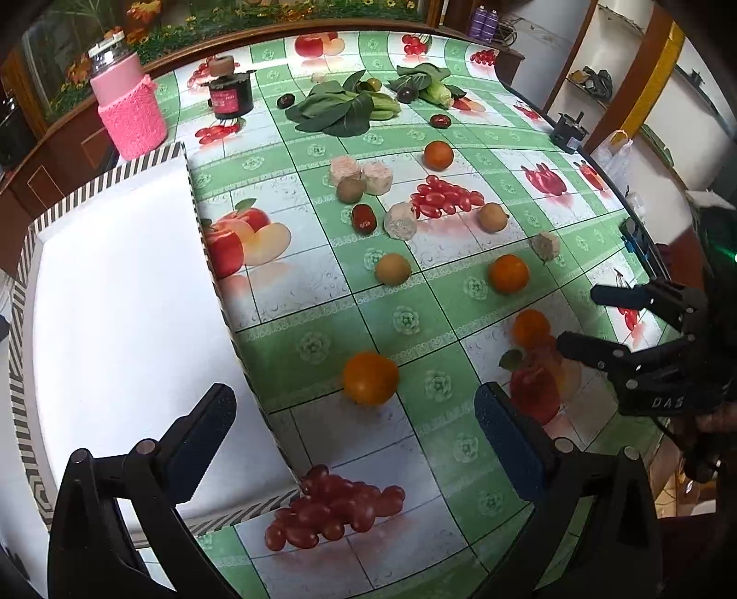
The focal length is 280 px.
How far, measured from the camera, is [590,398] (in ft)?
0.591

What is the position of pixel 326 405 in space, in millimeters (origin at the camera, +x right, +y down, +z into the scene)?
(-18, 65, 170)

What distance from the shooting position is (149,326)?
170 mm

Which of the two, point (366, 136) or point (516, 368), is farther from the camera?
point (366, 136)

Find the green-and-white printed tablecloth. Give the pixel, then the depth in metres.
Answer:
(323, 295), 0.201 metres

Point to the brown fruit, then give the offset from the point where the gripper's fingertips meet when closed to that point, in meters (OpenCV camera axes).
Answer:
(393, 268), offset (0.027, -0.058, 0.066)

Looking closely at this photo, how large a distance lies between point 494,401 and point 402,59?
0.595 meters

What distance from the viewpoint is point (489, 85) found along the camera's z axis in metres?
0.440

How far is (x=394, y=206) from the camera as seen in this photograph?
8.42 inches

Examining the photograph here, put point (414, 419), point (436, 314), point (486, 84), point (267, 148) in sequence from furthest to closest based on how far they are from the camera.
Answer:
point (486, 84), point (267, 148), point (436, 314), point (414, 419)

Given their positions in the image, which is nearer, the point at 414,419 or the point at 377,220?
the point at 414,419

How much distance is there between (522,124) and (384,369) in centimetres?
50.6

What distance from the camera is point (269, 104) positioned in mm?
316

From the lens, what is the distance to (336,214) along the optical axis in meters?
0.233

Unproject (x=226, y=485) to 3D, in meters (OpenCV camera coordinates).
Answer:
(-0.080, 0.114, 0.136)

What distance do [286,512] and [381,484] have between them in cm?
6.3

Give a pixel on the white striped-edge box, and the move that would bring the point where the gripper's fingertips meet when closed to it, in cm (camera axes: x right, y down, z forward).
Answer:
(115, 295), offset (-19.8, -4.0, 4.3)

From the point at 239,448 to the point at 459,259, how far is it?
0.217 metres

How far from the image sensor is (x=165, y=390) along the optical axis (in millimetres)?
154

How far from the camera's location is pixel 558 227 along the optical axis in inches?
10.32
